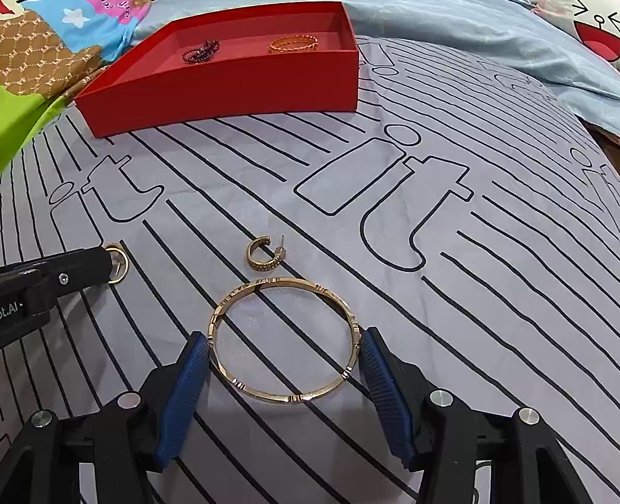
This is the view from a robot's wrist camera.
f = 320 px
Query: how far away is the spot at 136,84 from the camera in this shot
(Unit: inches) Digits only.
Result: 7.6
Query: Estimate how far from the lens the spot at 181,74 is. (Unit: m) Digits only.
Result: 0.192
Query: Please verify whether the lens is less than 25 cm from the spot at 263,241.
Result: Yes.
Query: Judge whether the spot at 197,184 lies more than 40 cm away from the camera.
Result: No.
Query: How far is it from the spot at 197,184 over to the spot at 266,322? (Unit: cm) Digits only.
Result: 10.2
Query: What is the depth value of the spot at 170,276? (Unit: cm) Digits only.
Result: 14.7
